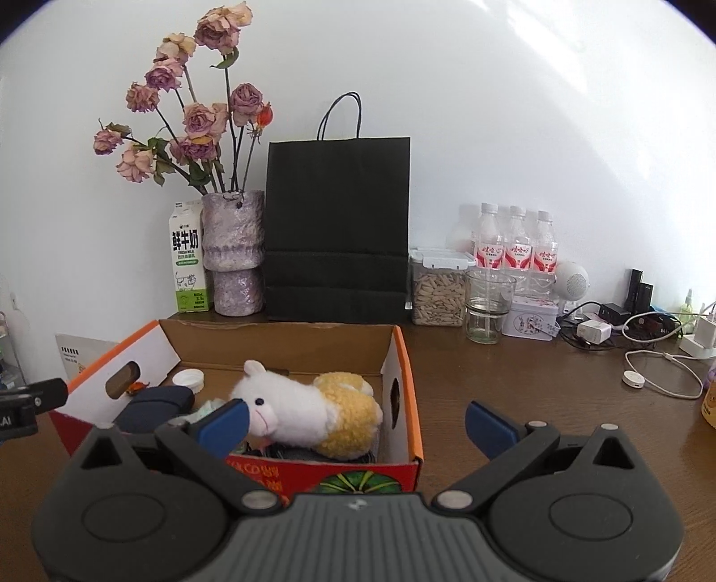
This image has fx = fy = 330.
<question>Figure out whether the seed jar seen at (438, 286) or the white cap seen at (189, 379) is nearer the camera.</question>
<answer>white cap</answer>
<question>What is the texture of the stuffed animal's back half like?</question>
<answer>Fluffy and curly, like wool</answer>
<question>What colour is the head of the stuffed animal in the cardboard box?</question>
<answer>White</answer>
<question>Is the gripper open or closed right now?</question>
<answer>The gripper is open, with a wide gap between its fingers.</answer>
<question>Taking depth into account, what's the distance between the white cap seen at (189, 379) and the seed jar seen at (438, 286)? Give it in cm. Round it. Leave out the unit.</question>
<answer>42</answer>
